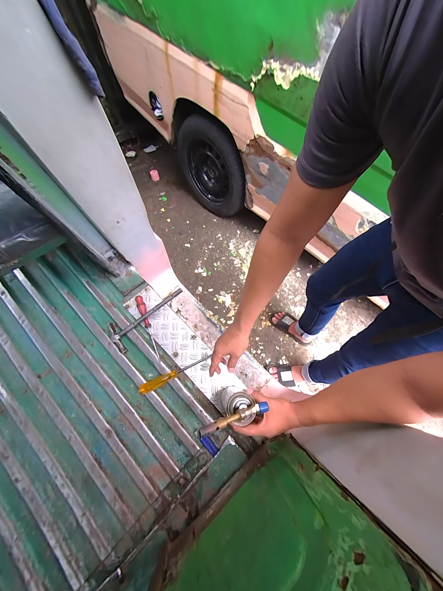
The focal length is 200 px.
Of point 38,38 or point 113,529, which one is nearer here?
point 38,38

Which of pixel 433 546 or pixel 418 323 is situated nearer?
pixel 433 546

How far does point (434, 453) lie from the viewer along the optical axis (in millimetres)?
253

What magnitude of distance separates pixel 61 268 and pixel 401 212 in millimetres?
882

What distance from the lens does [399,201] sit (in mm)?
226

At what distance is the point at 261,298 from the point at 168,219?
122.9 centimetres

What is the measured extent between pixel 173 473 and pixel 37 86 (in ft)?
2.572

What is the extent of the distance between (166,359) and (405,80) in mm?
660

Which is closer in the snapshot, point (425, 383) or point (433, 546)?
point (433, 546)

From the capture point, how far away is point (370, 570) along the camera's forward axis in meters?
0.186

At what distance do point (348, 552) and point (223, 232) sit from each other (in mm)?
1391

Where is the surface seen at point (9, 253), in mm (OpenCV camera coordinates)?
(-456, -89, 442)

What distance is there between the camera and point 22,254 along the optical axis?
0.461m

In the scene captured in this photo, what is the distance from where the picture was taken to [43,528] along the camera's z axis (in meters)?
0.465

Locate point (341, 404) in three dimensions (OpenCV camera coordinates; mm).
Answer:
(213, 194, 358)

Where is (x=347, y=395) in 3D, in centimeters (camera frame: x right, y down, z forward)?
(22.1, 17.7, 35.6)

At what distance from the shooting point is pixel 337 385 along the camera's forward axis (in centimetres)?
38.3

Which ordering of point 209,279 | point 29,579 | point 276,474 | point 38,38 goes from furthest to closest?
point 209,279
point 29,579
point 276,474
point 38,38

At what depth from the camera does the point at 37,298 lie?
65.0 cm

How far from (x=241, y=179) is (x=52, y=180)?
961 millimetres

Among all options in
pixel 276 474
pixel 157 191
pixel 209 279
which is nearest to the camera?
pixel 276 474

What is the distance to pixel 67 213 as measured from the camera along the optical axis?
0.467 meters

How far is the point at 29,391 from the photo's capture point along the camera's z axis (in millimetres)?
563
